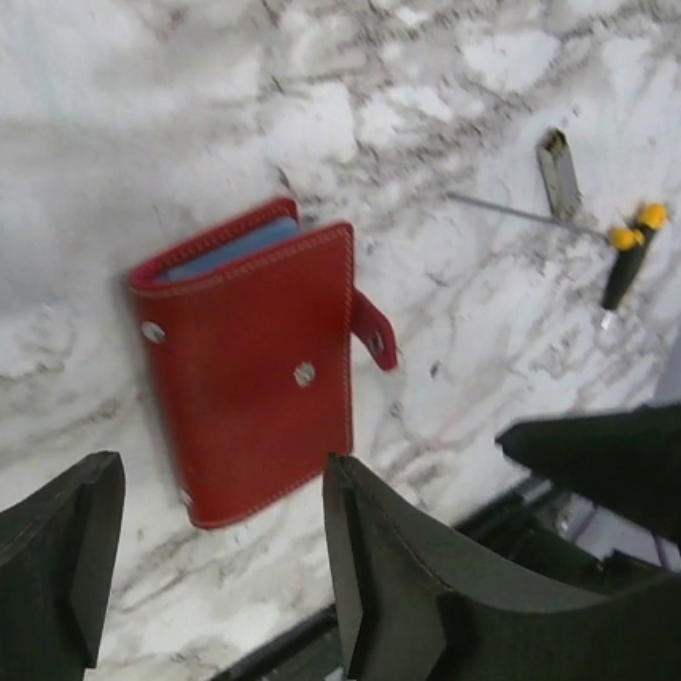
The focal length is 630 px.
Q: How far am I from the card holder near (247, 330), measured at the fingertips?
A: 2.6 inches
Q: Report the distance the metal snap near (151, 330) lies ahead of the fingertips along the gripper's heading.
A: 2.1 inches
Q: Looking at the gripper, is the metal snap near (151, 330) off to its left or its right?
A: left
